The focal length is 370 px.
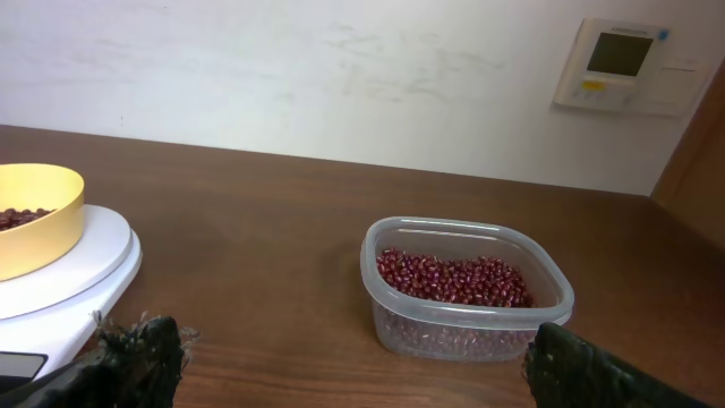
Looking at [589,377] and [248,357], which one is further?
[248,357]

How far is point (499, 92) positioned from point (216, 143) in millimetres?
463

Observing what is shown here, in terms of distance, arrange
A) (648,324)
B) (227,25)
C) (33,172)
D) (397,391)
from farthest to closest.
(227,25)
(648,324)
(33,172)
(397,391)

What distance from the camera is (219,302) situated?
32.3 cm

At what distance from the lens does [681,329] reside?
36.6cm

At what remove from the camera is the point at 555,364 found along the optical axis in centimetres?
8.4

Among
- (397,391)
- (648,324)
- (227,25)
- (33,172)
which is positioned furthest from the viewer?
(227,25)

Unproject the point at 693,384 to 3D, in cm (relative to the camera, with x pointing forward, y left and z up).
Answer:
(30.8, -28.2, -15.3)

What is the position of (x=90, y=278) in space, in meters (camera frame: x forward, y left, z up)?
(0.280, 0.207, -0.058)

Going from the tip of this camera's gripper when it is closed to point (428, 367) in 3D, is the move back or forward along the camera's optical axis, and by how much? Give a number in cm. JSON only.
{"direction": "forward", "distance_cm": 19.6}

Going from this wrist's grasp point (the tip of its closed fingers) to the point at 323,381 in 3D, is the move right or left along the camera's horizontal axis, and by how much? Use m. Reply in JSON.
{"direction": "left", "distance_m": 0.026}

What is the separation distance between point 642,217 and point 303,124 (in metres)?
0.568

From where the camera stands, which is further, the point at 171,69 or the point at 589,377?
the point at 171,69

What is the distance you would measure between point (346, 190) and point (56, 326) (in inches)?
14.07

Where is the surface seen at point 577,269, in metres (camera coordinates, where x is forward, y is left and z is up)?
(0.436, -0.260, -0.079)

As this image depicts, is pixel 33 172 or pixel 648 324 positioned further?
pixel 648 324

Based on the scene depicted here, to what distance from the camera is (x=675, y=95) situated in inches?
22.72

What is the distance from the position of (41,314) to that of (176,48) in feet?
1.363

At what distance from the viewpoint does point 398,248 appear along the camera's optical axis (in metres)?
0.341

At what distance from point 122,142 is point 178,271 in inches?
13.86

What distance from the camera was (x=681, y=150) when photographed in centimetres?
61.8

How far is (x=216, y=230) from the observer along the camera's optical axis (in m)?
0.415

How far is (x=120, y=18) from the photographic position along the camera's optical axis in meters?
0.516

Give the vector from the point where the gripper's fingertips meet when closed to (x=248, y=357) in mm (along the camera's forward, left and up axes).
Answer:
(184, 84, -83)

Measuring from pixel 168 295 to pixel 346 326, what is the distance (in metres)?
0.159

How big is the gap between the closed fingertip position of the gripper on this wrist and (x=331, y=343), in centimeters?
22.0

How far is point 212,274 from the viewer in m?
0.352
